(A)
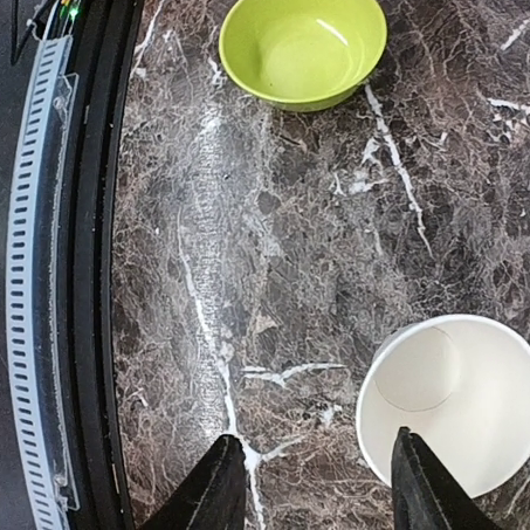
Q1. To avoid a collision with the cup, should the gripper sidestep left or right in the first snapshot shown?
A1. Left

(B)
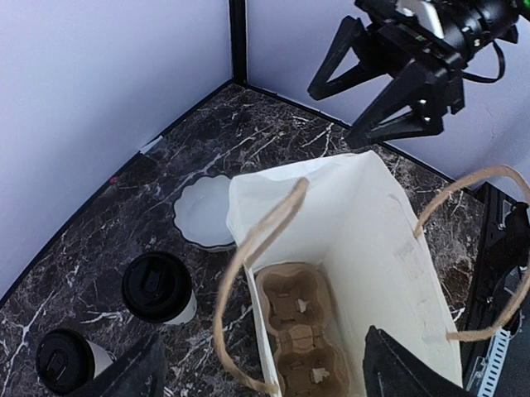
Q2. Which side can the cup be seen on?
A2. Left

